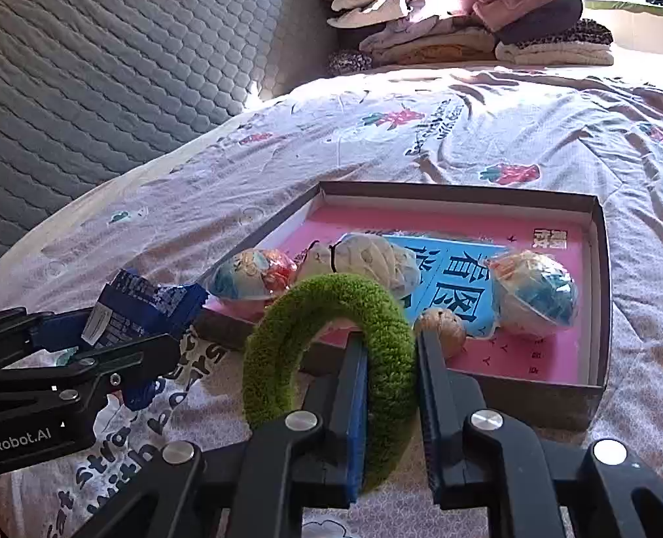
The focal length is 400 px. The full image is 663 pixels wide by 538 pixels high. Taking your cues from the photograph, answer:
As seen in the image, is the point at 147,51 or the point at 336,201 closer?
the point at 336,201

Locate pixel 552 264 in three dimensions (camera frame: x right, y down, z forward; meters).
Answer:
(0.128, -0.001, 0.210)

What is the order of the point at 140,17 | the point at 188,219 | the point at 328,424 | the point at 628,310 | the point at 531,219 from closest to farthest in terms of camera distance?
the point at 328,424 → the point at 628,310 → the point at 531,219 → the point at 188,219 → the point at 140,17

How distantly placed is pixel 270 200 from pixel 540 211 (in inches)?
12.20

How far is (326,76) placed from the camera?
1332 millimetres

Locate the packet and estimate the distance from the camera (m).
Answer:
[151, 306], 0.175 m

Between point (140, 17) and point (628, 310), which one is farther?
point (140, 17)

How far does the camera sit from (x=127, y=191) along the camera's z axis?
26.67 inches

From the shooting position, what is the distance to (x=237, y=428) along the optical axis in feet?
0.759

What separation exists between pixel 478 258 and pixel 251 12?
113.8 cm

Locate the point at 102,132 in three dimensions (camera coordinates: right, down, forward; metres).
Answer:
(-0.518, -0.283, 0.748)

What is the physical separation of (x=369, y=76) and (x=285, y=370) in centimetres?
103.0

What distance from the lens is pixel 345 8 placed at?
3.951ft

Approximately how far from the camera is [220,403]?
0.813 ft

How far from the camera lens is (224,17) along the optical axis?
973 millimetres

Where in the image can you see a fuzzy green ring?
(282, 338)

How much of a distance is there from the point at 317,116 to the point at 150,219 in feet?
1.346

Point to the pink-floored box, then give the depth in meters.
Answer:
(596, 280), 0.244 meters

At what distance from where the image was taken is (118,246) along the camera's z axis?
19.03 inches

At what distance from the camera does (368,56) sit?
1.277 m
